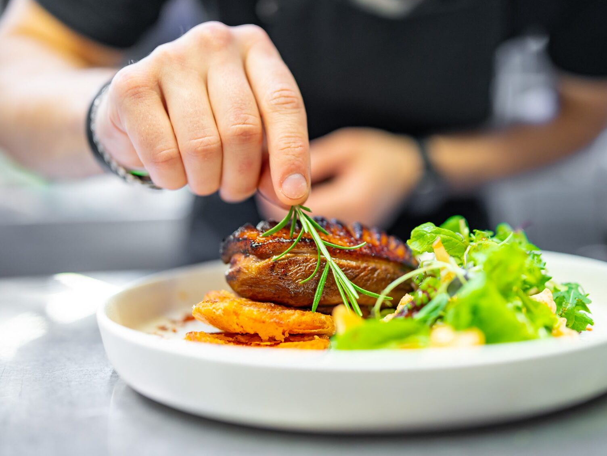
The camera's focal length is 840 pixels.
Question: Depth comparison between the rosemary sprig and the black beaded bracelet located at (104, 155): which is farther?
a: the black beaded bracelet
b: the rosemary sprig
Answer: a

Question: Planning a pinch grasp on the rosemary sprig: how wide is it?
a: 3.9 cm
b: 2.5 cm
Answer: a

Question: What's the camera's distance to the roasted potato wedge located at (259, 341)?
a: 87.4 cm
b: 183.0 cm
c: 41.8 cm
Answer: c

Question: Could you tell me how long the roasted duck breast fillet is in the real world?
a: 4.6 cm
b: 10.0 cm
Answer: b

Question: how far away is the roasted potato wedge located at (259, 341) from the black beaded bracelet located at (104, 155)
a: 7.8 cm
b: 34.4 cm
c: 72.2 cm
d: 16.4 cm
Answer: d

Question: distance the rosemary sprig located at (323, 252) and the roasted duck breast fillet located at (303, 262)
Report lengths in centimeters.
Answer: 1.7 cm

